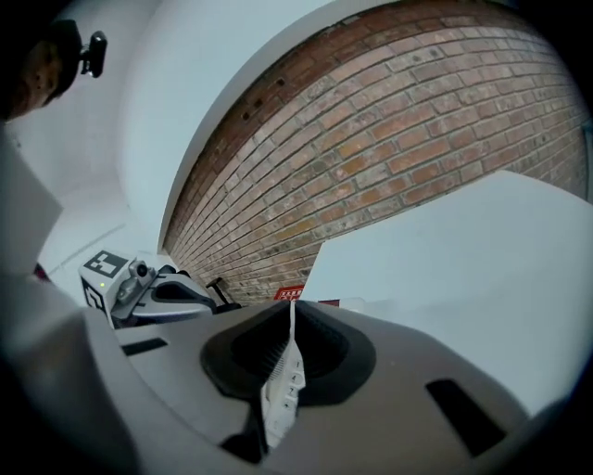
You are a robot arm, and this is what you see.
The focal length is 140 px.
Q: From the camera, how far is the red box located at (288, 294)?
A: 75.8 centimeters
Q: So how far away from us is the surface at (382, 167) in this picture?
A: 39.1 centimeters
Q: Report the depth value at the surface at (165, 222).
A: 101.8 centimeters
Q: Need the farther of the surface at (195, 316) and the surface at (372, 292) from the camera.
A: the surface at (372, 292)
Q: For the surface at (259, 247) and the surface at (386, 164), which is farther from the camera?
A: the surface at (259, 247)
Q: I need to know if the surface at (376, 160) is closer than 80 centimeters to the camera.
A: yes
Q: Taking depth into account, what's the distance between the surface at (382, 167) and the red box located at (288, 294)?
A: 74.5 centimeters
